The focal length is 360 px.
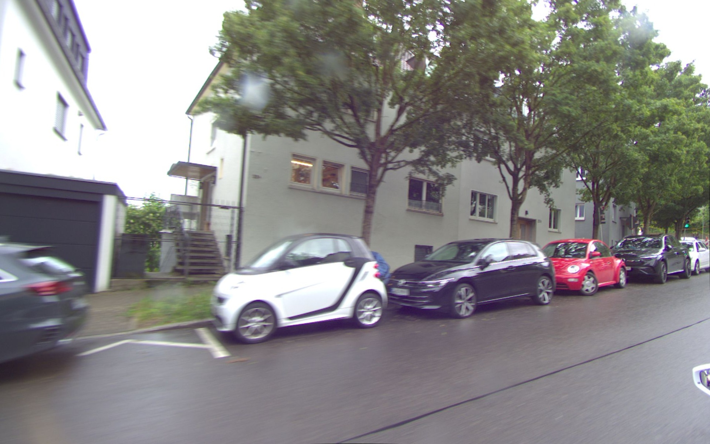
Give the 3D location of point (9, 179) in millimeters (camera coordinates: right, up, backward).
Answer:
(-7908, 982, -8280)

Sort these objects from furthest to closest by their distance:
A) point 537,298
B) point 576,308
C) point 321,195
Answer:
point 321,195 > point 576,308 > point 537,298

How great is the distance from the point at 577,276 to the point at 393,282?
18.2ft

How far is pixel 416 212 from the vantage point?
49.5 ft

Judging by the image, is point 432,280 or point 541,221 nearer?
point 432,280

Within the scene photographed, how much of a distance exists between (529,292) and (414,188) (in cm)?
1080

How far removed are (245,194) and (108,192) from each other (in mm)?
3425

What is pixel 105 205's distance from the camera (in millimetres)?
9201

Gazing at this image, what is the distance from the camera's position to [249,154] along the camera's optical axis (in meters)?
11.1

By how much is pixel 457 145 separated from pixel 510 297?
4406mm

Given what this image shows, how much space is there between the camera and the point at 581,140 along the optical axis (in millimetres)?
13802

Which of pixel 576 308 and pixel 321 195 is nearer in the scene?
pixel 576 308

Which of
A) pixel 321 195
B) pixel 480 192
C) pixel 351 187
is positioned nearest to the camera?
pixel 321 195

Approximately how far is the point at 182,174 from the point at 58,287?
43.7ft

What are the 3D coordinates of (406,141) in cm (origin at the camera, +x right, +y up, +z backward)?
(130, 213, -976)

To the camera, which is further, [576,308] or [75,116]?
[75,116]

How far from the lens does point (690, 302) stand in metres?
7.74

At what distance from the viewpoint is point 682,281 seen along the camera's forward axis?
1167cm

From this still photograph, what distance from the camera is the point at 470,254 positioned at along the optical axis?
8868 millimetres

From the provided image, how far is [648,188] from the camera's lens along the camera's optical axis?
66.0ft

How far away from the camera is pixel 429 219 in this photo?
1558 cm

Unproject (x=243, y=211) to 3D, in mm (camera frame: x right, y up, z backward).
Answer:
(-3465, 379, -11003)

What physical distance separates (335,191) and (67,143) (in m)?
11.2
